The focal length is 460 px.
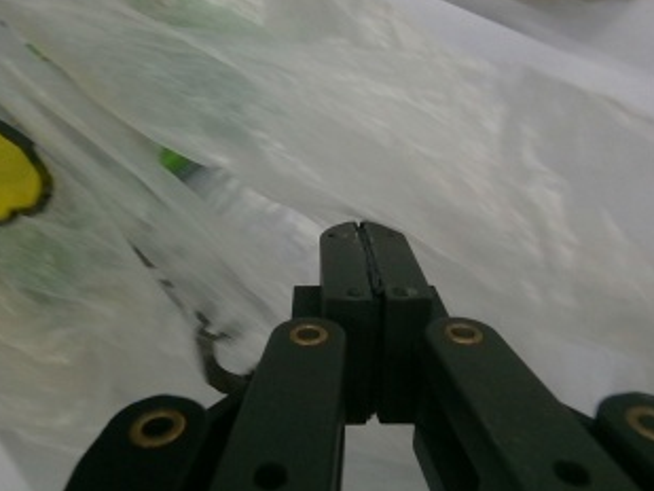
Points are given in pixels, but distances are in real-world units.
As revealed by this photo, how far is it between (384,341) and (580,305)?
0.297 feet

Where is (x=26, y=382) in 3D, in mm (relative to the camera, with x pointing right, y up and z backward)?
(-89, -41, -136)

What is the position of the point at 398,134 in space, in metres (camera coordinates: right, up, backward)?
(0.028, 0.044, -0.181)

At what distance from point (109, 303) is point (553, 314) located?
13.9cm

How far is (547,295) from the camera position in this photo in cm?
14.3

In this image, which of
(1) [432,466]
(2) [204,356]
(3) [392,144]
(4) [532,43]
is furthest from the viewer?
(4) [532,43]

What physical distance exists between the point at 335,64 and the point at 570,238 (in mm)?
117

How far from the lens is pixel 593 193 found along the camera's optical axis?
17.5 centimetres

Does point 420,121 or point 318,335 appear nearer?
point 318,335

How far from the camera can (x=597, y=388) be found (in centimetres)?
12.4

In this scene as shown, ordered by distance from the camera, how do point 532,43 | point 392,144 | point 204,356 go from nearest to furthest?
point 204,356 < point 392,144 < point 532,43

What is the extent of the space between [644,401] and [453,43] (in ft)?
0.640

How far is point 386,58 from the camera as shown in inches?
8.12

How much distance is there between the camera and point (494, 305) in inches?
5.76

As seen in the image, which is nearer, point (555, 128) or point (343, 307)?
point (343, 307)

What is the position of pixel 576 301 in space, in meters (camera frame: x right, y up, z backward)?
(0.076, -0.017, -0.139)

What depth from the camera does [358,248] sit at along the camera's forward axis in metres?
0.094

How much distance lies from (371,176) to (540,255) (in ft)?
0.214

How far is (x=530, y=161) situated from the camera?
0.581ft

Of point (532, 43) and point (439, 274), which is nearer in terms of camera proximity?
point (439, 274)

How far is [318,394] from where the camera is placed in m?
0.058

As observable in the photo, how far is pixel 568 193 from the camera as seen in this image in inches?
6.75

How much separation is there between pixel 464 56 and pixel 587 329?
0.137 meters
